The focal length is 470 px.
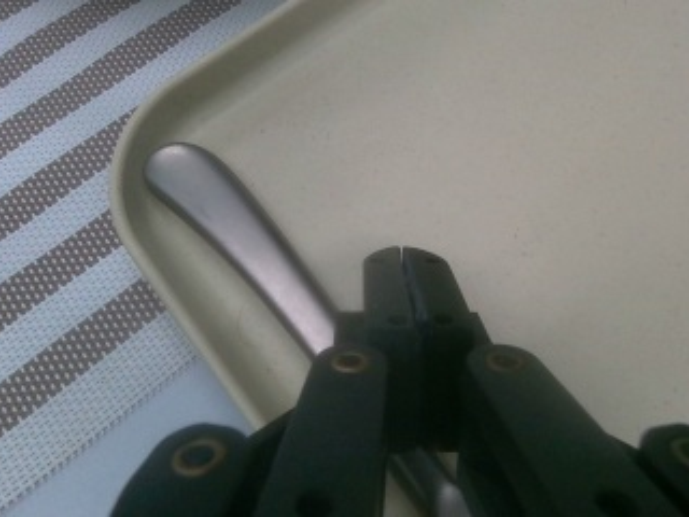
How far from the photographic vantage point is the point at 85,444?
0.365 feet

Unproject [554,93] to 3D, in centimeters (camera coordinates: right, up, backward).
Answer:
(5.9, 4.6, -13.0)

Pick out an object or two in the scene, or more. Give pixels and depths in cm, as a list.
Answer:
- metal handle (222,220): 12.2 cm
- tray (179,119): 12.7 cm

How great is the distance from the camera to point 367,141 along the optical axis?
12.8cm

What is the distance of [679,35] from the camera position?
133 millimetres

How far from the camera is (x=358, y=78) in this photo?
5.26 inches

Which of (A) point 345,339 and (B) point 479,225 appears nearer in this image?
(A) point 345,339

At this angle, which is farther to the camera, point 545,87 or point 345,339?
point 545,87

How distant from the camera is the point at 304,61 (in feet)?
0.444

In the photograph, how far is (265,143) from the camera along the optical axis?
0.424 feet

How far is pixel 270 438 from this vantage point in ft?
0.203

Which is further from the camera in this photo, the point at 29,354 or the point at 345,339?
the point at 29,354

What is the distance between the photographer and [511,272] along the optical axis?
4.59 inches

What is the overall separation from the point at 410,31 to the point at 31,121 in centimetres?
11.4

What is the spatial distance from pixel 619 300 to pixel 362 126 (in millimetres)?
80

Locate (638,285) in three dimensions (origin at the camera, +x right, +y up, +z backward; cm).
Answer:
(7.3, -0.7, -11.4)

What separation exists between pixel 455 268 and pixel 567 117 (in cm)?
5.4

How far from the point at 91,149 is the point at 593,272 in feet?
0.460
